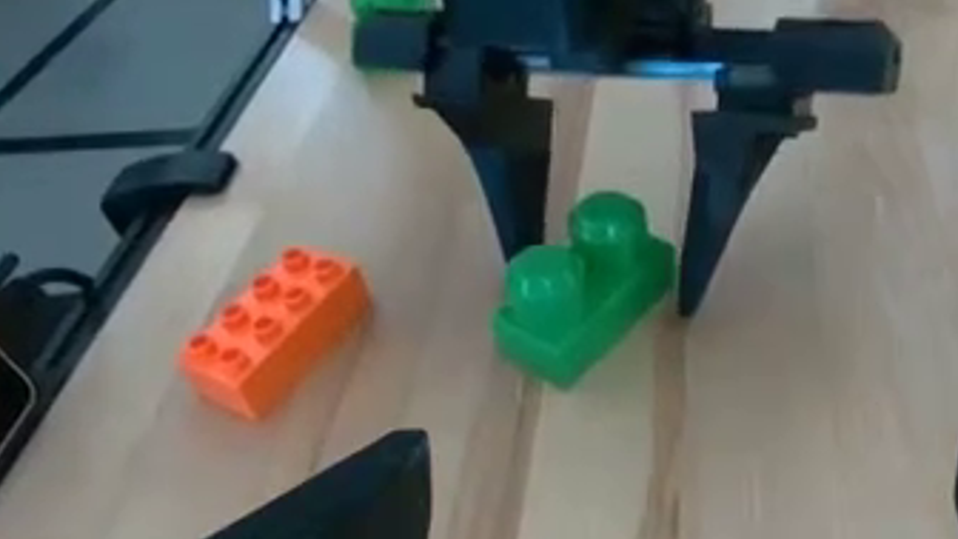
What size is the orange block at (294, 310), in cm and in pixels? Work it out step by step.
Physical span ≈ 6.4 cm
Opposite edges: (209, 396), (344, 261)
Apparent span = √((344 - 209)² + (396 - 261)²) = 191 px
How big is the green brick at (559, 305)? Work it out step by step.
Physical span ≈ 6.1 cm
Opposite edges: (504, 354), (646, 231)
Apparent span = √((646 - 504)² + (354 - 231)²) = 188 px
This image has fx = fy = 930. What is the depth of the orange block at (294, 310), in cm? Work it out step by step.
Distance from the camera = focal length · physical span / apparent span = 930 · 6.4 / 191 = 31.2 cm
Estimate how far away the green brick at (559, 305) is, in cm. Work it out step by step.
Distance from the camera = focal length · physical span / apparent span = 930 · 6.1 / 188 = 30.2 cm
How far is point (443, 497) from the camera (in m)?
0.276
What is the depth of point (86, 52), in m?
2.362
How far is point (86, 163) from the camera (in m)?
1.967
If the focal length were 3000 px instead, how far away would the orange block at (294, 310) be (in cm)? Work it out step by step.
Distance from the camera = focal length · physical span / apparent span = 3000 · 6.4 / 191 = 100.5 cm
